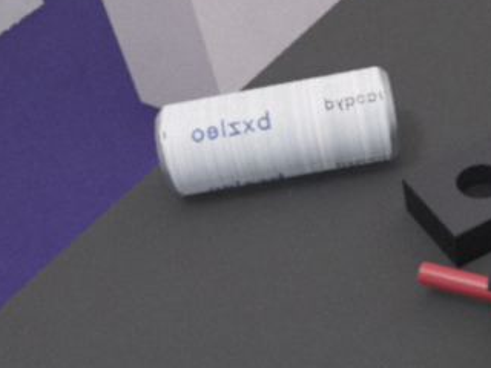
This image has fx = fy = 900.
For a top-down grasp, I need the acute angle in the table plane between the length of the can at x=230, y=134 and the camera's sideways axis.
1 degree.

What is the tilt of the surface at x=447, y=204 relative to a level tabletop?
0 degrees.

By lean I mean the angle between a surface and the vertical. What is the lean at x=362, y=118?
36 degrees.

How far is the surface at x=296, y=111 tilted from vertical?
60 degrees.

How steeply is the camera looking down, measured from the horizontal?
41 degrees.

